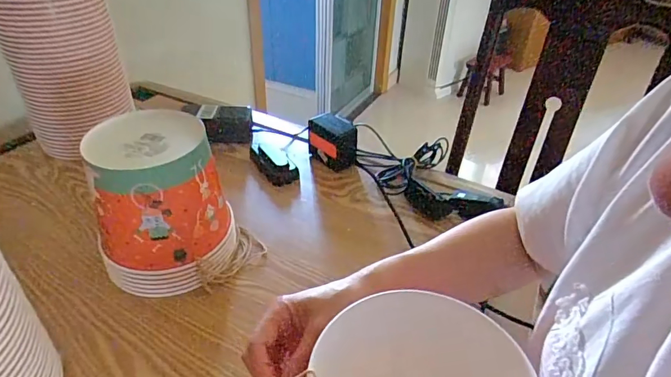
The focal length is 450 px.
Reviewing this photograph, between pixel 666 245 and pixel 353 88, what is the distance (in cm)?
228.6

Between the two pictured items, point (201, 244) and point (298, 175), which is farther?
point (298, 175)

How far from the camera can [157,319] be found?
50.7cm

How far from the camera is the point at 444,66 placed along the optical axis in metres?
2.581

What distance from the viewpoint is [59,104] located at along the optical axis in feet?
2.758

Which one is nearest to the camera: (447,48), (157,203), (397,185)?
(157,203)

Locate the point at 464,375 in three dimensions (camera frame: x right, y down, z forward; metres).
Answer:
(0.131, 0.189, 0.455)

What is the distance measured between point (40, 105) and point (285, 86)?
1737 mm

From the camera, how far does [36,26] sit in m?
0.741

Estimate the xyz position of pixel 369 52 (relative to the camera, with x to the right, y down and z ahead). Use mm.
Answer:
(180, -721, 2363)

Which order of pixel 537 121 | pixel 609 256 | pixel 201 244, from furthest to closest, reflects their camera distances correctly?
pixel 537 121 → pixel 201 244 → pixel 609 256

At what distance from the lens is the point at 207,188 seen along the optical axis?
19.83 inches

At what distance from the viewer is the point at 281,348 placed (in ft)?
1.162

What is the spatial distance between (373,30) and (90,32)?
5.623ft

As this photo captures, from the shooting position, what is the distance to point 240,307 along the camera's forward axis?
20.61 inches

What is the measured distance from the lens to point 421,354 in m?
0.462

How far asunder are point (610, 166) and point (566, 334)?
12.8 cm

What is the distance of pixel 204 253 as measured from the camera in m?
0.522

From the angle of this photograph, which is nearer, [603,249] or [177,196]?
[603,249]

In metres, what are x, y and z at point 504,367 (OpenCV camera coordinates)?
(0.172, 0.182, 0.455)

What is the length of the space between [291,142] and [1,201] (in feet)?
1.467

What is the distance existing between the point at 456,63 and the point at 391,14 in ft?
1.674
